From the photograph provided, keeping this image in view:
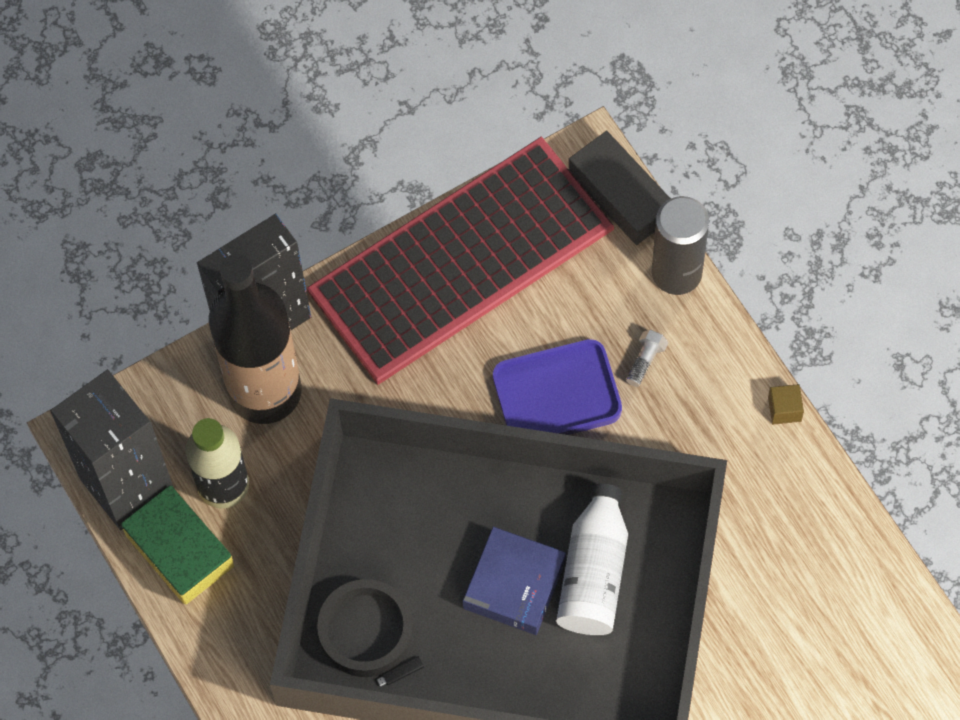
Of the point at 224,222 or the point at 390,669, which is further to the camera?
the point at 224,222

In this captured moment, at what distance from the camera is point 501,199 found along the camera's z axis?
297.8cm

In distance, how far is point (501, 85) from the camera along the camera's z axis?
400.1 centimetres

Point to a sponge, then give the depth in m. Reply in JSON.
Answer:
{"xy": [177, 544], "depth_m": 2.817}

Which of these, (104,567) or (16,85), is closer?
(104,567)

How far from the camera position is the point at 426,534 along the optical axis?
9.354 ft

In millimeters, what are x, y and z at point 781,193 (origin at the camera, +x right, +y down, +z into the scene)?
(417, -230, 3928)

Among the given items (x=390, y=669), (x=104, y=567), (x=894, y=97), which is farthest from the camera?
(x=894, y=97)

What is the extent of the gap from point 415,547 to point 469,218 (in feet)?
1.189

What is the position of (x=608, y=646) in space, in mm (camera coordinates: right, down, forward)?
(127, 283, 2802)

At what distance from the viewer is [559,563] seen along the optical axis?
2.807m

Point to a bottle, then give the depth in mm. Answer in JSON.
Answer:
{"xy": [254, 345], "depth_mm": 2725}

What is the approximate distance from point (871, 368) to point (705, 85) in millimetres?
481

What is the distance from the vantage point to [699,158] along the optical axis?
3951 mm

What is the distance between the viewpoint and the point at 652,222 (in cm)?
295.0

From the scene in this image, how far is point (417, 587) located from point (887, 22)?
153.1 centimetres

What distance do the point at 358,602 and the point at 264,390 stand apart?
0.757ft

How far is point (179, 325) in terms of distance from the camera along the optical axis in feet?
12.693

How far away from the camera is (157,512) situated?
2.831m
